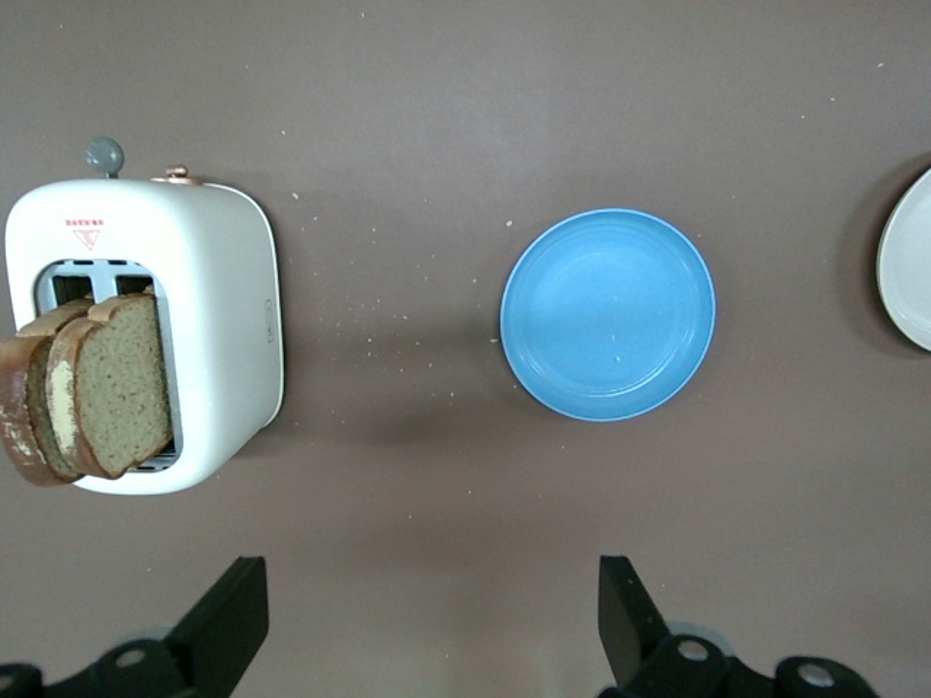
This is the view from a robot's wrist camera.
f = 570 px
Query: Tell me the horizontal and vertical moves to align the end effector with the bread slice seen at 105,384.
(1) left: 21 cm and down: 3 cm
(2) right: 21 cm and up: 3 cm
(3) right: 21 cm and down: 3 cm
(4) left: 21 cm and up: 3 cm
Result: (4) left: 21 cm and up: 3 cm
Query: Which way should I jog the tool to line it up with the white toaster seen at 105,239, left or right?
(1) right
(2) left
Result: (2) left
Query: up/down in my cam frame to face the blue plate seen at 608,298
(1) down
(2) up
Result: (2) up
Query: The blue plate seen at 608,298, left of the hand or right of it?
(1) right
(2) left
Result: (1) right
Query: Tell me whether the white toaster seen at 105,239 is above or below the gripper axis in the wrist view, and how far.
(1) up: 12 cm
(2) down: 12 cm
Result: (1) up: 12 cm
